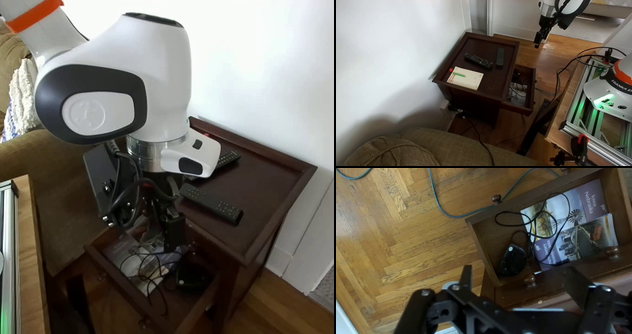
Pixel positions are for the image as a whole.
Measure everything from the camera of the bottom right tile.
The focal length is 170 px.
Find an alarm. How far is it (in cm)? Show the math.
Pixel: (515, 261)
Edges: (502, 257), (523, 267)
Span in pixels = √((523 − 502)² + (267 − 257)²) = 23 px
Actual span ≈ 6.7 cm
Depth = focal length × actual span / span in pixels = 170 × 6.7 / 23 = 49.5 cm
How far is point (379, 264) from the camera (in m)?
1.077
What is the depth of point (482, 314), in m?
0.083
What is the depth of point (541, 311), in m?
0.094
